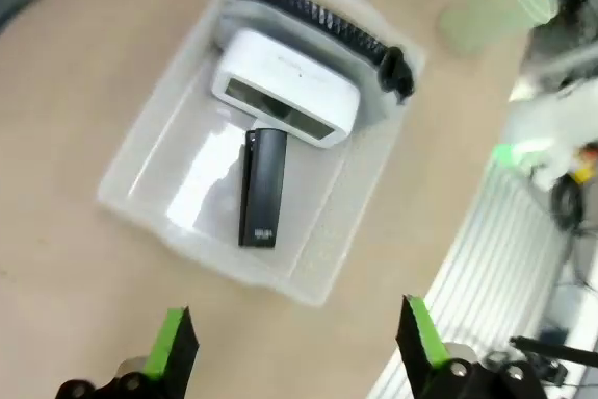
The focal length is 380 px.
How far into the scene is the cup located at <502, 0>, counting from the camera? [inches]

12.6 inches

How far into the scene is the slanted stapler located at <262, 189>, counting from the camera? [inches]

13.9 inches

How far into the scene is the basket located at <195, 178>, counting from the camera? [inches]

14.6 inches

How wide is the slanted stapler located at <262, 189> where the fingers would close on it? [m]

0.039 metres

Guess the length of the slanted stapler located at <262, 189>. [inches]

4.4 inches

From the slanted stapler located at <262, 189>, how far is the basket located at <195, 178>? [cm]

7.1 centimetres

